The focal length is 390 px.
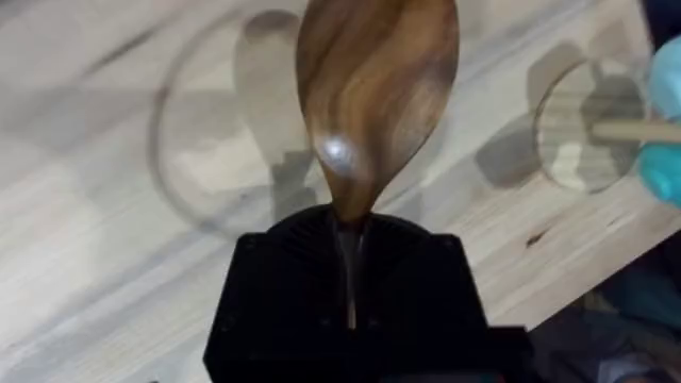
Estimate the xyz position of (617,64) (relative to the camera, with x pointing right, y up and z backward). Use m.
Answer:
(0.210, 0.094, -0.299)

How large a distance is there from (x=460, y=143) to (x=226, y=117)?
0.552 ft

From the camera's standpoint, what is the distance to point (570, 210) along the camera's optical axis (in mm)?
329

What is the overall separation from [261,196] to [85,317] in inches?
5.56

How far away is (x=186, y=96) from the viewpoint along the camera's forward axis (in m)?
0.24

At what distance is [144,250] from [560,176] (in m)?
0.31

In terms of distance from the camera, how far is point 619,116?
306 millimetres

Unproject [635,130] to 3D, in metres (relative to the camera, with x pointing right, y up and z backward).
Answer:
(0.200, 0.038, -0.267)

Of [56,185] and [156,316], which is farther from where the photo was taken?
[156,316]

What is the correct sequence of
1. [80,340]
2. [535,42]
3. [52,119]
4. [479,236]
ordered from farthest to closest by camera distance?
[479,236] → [535,42] → [80,340] → [52,119]

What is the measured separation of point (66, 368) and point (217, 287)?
0.368 ft

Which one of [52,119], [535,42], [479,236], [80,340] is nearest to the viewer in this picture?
[52,119]

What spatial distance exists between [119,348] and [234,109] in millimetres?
184

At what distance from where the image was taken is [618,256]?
1.160 ft

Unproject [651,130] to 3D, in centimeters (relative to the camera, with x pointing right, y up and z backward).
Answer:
(20.2, 3.7, -25.6)

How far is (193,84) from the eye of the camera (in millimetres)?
241

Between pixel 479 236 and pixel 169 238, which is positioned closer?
pixel 169 238

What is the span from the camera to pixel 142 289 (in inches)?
10.37

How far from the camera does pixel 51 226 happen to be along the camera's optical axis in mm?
242

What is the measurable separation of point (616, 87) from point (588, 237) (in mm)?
128

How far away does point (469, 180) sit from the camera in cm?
30.1

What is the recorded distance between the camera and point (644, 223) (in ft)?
1.15
